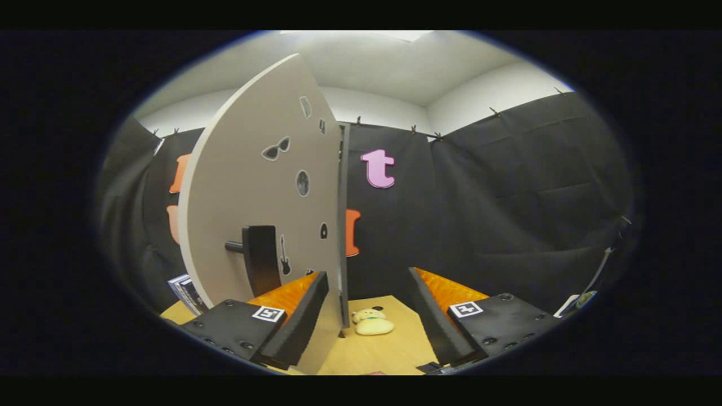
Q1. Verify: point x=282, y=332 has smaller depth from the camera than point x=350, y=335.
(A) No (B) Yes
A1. (B)

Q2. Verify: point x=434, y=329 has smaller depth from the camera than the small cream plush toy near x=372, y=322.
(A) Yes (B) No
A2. (A)

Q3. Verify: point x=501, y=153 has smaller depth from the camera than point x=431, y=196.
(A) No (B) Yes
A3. (B)

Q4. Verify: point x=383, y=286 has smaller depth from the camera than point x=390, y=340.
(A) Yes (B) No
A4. (B)

